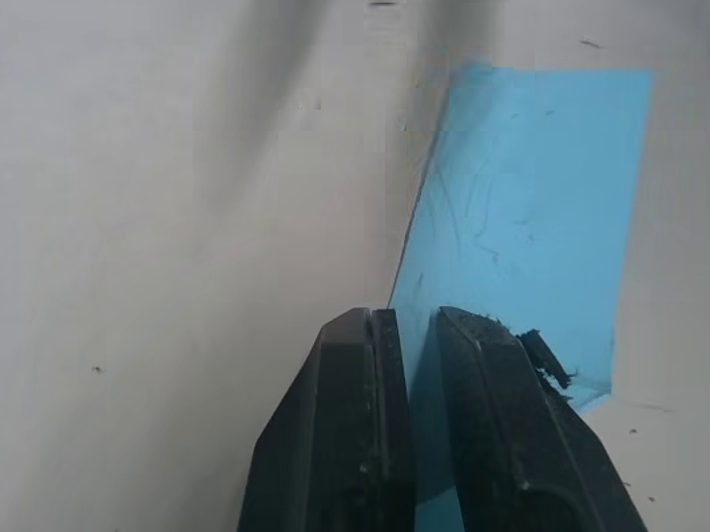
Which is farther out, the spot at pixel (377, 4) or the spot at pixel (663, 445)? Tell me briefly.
The spot at pixel (377, 4).
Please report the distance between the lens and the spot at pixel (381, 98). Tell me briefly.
The depth is 5.7 inches.
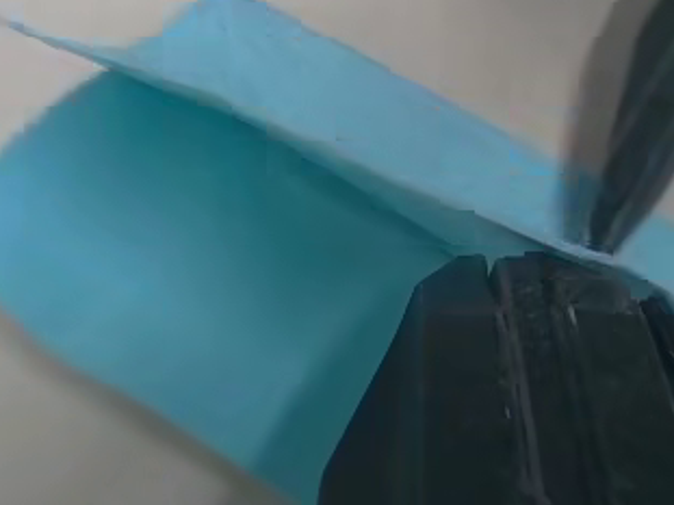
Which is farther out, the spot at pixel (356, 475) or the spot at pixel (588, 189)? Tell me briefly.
The spot at pixel (588, 189).
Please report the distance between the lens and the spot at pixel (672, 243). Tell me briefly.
The depth is 5.1 inches.
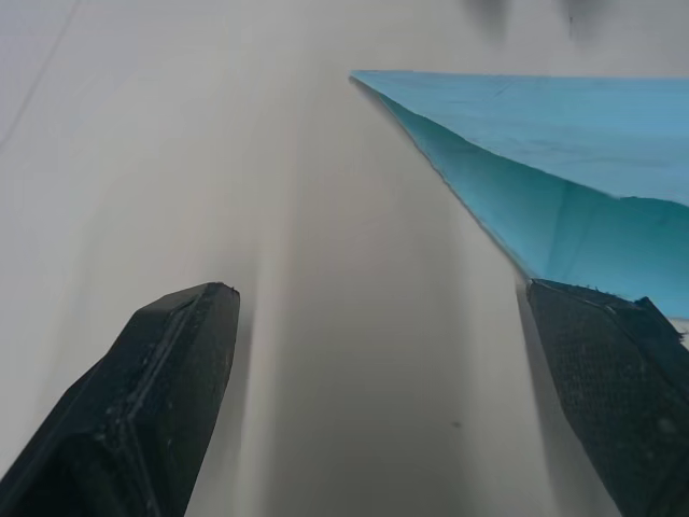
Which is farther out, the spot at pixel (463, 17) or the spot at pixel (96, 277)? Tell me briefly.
The spot at pixel (463, 17).
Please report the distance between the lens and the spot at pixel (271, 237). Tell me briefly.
The depth is 4.7 inches.
